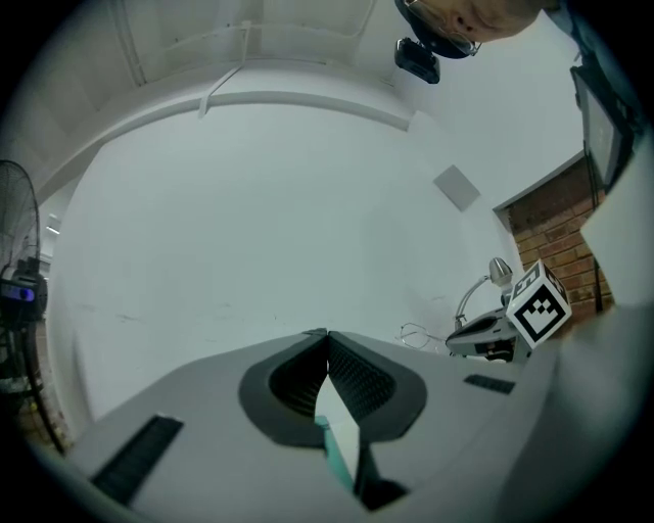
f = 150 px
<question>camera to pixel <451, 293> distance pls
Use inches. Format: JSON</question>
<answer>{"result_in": 19.1}</answer>
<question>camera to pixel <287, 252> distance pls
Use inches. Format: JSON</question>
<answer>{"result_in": 15.5}</answer>
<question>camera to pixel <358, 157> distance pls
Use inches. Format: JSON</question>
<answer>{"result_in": 22.2}</answer>
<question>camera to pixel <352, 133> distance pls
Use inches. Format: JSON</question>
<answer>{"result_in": 24.2}</answer>
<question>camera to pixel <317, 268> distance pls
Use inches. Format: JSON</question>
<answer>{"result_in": 15.8}</answer>
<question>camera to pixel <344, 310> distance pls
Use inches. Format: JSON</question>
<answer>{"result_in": 15.2}</answer>
